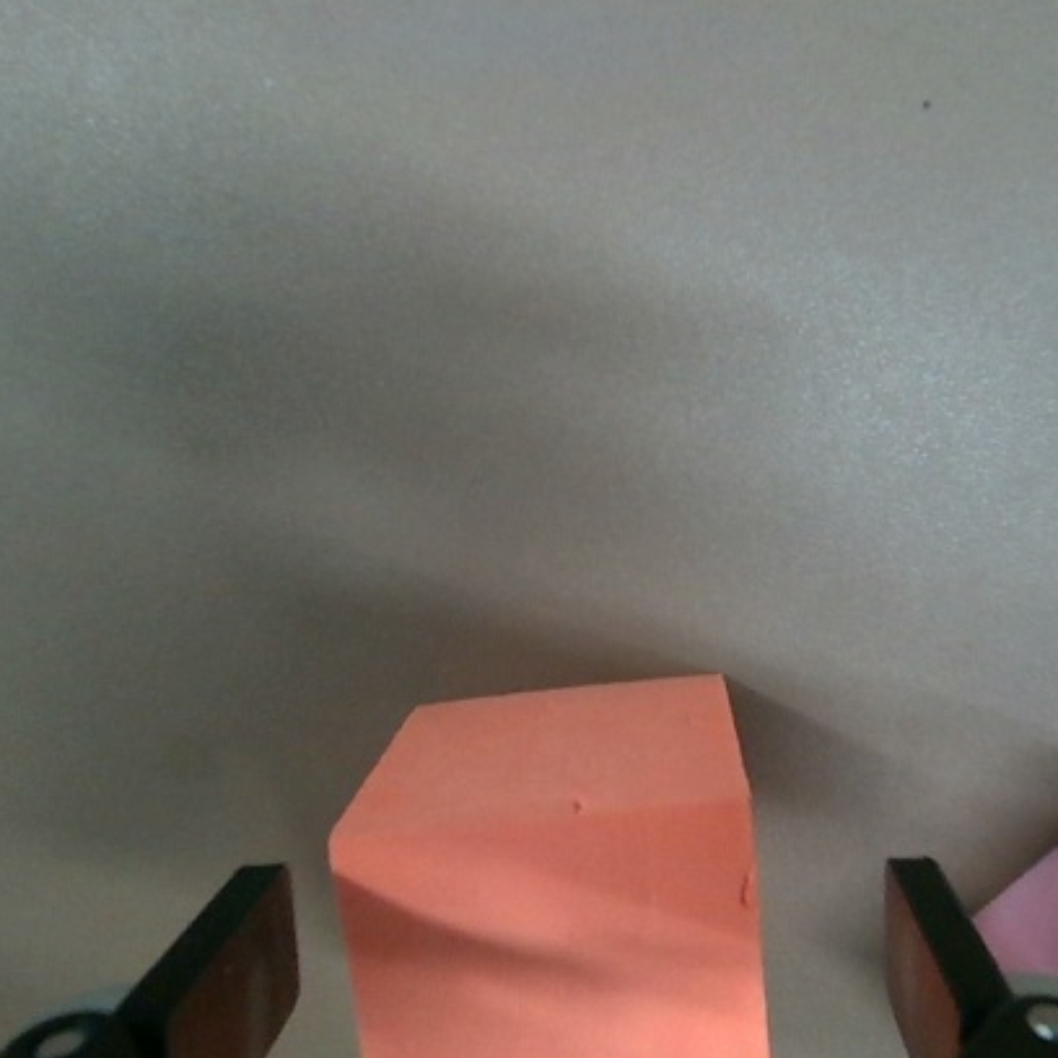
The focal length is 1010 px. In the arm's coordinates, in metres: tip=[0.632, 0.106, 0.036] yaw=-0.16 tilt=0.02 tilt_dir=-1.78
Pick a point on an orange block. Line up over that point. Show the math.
Orange block: pixel (545, 862)
Going straight down, the gripper lands at: (593, 874)
Offset right in the picture: about -0.005 m
Offset up in the picture: about 0.013 m
Picture right, in the arm's axes = (cos(yaw), sin(yaw)) = (cos(-0.16), sin(-0.16)) = (0.987, -0.159)
Picture up, in the arm's axes = (-sin(yaw), cos(yaw)) = (0.159, 0.987)
Move = offset right * picture right + offset up * picture up = -0.005 * (0.987, -0.159) + 0.013 * (0.159, 0.987) = (-0.003, 0.014) m
Goal = tip + move = (0.632, 0.106) + (-0.003, 0.014) = (0.629, 0.120) m
Distance to move = sqrt((-0.003)^2 + 0.014^2) = 0.014 m
Lined up to begin with (within 0.02 m)? 0.014 < 0.02, so yes
